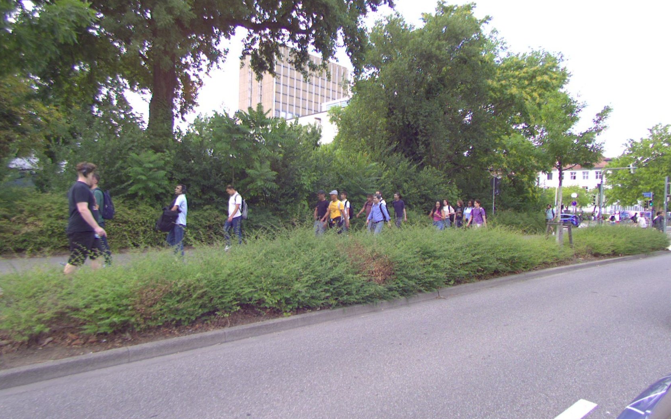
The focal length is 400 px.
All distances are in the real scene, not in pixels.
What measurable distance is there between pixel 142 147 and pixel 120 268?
23.7ft

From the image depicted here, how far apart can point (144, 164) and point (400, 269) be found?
6.85 m

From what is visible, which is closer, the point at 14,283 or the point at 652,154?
the point at 14,283

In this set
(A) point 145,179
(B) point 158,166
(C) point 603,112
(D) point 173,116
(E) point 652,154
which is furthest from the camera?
(E) point 652,154

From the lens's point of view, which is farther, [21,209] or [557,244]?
[557,244]

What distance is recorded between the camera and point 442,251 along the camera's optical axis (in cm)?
727

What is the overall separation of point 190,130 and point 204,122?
1.59ft

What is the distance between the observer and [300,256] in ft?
18.4

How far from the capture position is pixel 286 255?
624 cm

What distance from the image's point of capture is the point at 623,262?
12.4 meters

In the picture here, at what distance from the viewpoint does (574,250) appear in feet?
38.1

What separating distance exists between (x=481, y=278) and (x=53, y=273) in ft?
23.6

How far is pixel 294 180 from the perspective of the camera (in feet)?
42.6

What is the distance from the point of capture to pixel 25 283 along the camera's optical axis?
13.2 ft

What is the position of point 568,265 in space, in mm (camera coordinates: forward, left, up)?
(10665, -6072, -1416)

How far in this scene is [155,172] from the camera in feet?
32.3

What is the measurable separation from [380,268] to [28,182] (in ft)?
28.2

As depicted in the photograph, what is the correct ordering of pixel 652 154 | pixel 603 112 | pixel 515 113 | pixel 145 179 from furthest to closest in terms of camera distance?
pixel 652 154 → pixel 515 113 → pixel 603 112 → pixel 145 179

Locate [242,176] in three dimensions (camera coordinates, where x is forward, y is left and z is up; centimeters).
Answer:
(1254, 298, 101)

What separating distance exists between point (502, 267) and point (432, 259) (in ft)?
7.43

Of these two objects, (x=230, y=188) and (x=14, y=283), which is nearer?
(x=14, y=283)

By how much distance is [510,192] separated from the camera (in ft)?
83.2

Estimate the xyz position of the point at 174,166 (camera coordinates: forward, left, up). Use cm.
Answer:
(1210, 499, 129)
